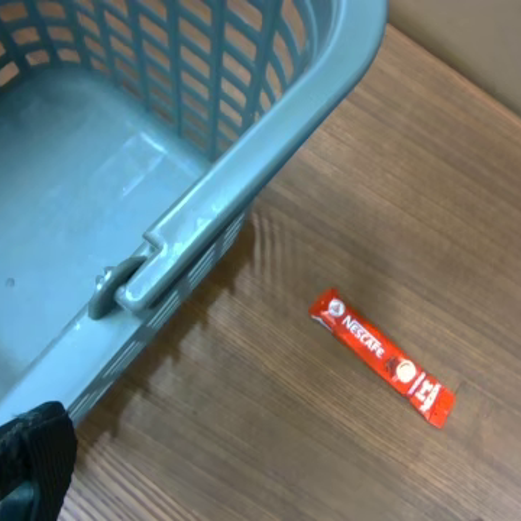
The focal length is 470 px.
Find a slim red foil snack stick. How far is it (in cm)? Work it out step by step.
Location: (431, 398)
Edges: (320, 298), (448, 413)
Span in pixels = √((448 - 320)² + (413 - 298)²) = 172 px
Actual span ≈ 15.5 cm
Distance = focal length × actual span / span in pixels = 470 × 15.5 / 172 = 42.4 cm
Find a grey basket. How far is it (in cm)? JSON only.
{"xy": [23, 158], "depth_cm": 40.2}
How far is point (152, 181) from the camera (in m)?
0.42
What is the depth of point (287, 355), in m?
0.42
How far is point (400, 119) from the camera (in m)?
0.50
